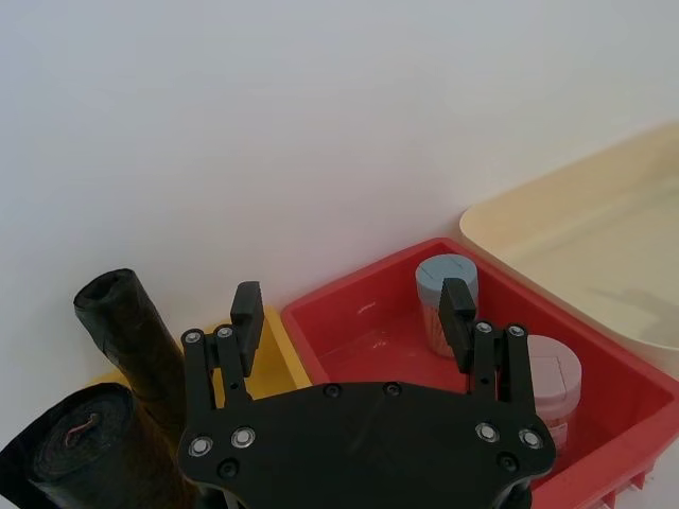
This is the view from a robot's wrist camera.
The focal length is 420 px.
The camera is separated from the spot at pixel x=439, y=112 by 15 in.
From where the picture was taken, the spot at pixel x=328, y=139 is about 14 in away.
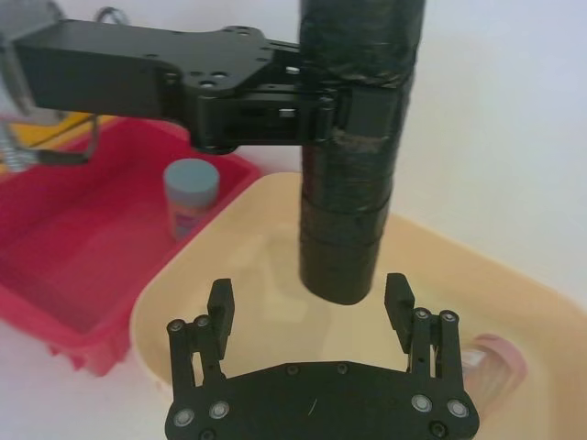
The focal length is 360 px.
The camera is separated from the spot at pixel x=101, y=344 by 9 in.
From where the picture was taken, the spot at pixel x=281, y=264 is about 16 in away.
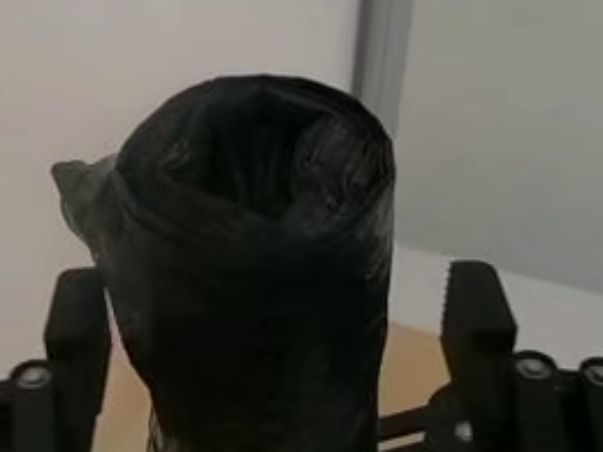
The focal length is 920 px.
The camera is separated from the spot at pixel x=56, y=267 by 16 in.
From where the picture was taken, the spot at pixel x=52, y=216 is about 15 in away.
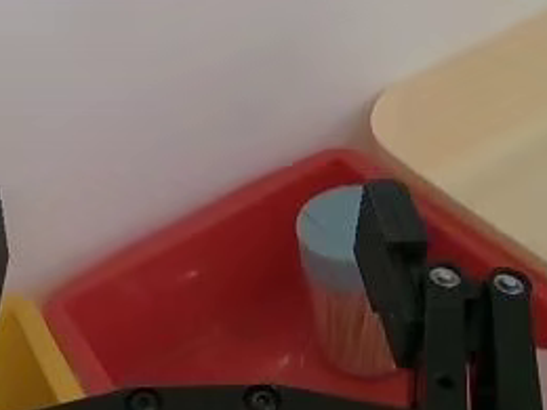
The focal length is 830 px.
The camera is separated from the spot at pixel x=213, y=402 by 5 in.
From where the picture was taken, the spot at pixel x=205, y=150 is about 17 in away.
